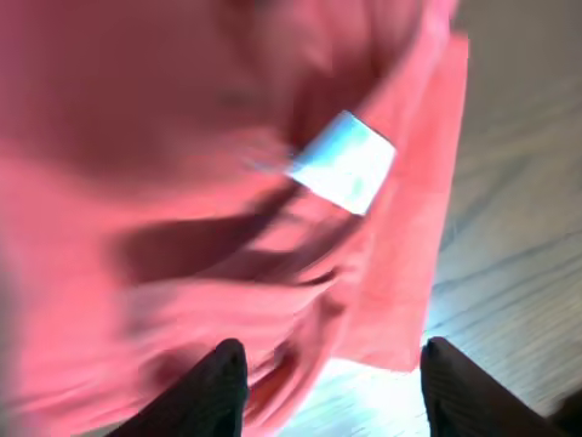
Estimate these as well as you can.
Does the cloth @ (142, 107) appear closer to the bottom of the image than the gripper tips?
No.

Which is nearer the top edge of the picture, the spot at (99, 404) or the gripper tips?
The gripper tips are closer to the top edge than the spot at (99, 404).

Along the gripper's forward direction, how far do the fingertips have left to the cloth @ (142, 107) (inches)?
The cloth @ (142, 107) is 5.0 in ahead.

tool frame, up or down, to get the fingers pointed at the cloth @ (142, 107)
The gripper should go up.

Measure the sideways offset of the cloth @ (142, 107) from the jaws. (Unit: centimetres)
From here, 9.5 cm to the left.

